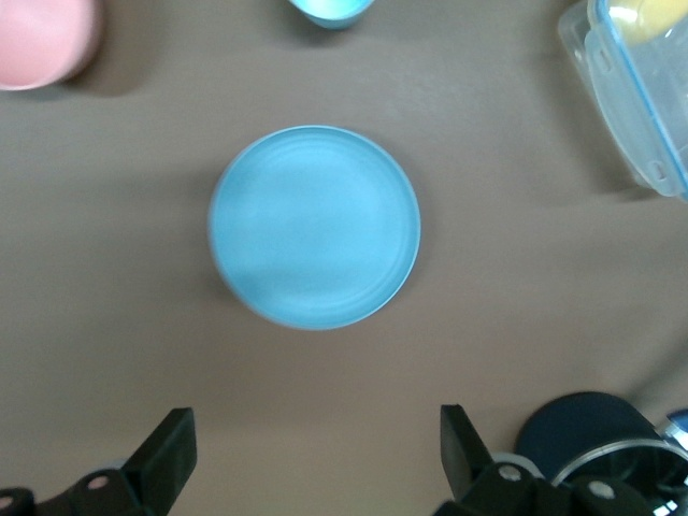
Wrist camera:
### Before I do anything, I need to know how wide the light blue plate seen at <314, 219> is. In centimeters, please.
20.9 cm

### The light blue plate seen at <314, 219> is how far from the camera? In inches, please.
16.3 in

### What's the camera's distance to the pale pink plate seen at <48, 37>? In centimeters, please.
35.8 cm

